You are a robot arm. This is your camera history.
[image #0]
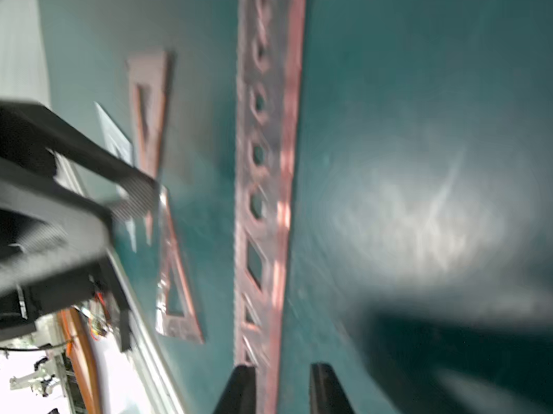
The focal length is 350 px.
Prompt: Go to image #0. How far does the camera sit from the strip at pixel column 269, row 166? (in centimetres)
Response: 12.4 cm.

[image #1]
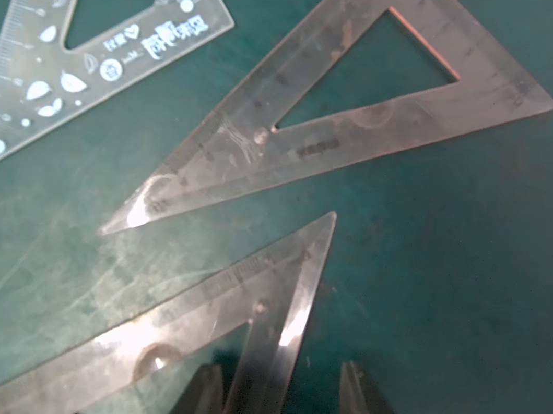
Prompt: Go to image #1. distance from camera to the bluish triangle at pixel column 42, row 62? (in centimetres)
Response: 10.6 cm.

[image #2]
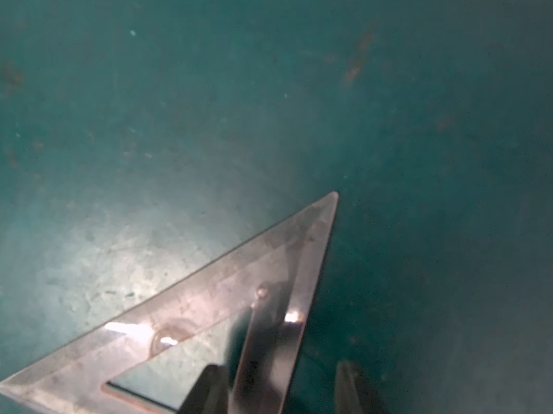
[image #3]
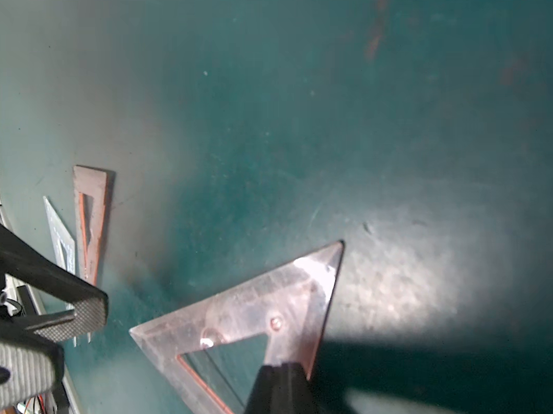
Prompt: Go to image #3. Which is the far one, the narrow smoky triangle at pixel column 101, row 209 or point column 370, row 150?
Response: The narrow smoky triangle at pixel column 101, row 209.

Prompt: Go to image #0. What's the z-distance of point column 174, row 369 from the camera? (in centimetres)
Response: 25.0 cm.

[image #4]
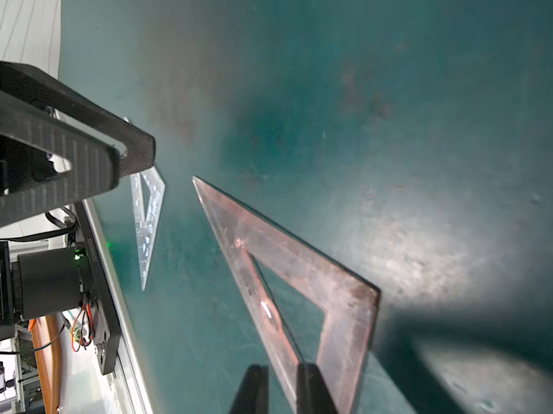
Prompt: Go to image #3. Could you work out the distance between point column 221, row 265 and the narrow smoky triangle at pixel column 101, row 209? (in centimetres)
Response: 11.9 cm.

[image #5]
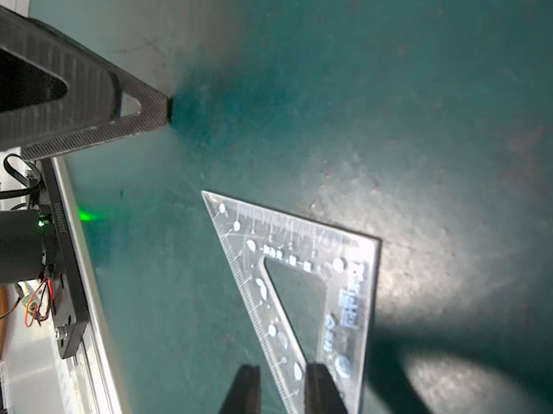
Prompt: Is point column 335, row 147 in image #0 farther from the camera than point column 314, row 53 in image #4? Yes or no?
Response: No.

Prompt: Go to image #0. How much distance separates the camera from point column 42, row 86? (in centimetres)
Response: 52.5 cm.

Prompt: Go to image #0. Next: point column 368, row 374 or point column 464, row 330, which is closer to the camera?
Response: Point column 464, row 330.

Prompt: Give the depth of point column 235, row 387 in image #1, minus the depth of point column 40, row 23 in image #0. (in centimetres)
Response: -37.6 cm.

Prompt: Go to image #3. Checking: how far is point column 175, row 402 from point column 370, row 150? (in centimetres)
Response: 14.5 cm.

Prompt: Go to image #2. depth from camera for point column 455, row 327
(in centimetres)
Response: 10.0 cm.

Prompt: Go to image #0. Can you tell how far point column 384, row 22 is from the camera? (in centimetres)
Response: 8.2 cm.

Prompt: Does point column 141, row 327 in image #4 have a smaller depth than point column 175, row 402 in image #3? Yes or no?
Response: No.

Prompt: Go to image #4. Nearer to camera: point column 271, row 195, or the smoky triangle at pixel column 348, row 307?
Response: The smoky triangle at pixel column 348, row 307.

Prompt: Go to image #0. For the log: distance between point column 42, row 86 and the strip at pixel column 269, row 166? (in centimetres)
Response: 56.1 cm.

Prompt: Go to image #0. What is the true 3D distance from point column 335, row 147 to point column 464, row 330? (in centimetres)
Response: 5.2 cm.

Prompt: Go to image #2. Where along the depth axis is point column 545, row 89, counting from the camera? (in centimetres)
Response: 9.2 cm.

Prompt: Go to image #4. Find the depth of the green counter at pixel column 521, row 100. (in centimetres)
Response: 7.7 cm.

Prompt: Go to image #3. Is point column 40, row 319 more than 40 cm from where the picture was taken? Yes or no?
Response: No.

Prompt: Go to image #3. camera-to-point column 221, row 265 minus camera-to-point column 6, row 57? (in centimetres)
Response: -25.7 cm.

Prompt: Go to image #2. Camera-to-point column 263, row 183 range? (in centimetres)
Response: 10.3 cm.

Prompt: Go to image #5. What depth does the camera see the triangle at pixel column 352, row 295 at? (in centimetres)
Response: 9.3 cm.

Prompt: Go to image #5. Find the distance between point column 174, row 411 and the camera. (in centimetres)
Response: 16.3 cm.

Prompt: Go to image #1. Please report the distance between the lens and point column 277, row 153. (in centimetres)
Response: 10.9 cm.

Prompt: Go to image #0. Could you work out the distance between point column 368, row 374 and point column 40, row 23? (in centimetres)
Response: 59.7 cm.

